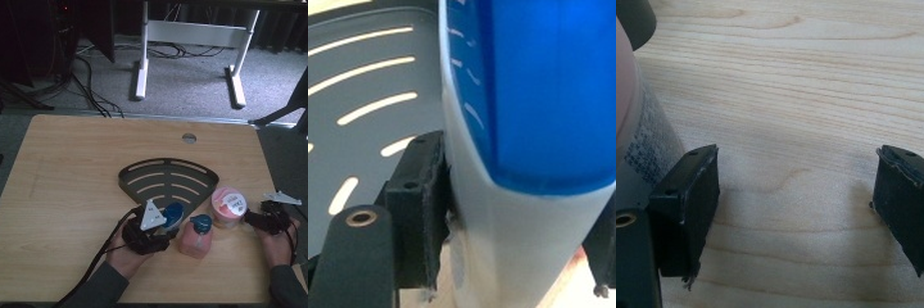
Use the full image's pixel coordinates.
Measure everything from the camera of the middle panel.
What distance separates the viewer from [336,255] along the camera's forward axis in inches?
2.45

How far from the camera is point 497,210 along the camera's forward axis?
7.1 cm

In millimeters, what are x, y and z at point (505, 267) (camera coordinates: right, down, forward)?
(11, 28, 86)

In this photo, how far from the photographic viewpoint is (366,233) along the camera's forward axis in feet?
0.224

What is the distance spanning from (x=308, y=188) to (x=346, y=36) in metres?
0.144

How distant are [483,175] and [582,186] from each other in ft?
0.062

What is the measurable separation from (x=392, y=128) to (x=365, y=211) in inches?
6.30

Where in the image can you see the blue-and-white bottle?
(554, 118)

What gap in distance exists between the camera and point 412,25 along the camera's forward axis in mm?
298

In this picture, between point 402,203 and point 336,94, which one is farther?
point 336,94

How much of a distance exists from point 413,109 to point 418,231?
0.558ft

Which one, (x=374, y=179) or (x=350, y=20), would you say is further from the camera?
(x=350, y=20)

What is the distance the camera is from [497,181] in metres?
0.066

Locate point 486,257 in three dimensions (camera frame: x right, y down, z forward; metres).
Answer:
(0.006, 0.025, 0.087)

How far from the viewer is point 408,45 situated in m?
0.282

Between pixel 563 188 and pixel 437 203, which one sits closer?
pixel 563 188

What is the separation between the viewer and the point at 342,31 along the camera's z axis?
292 mm

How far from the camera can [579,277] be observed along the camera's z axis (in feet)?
0.568
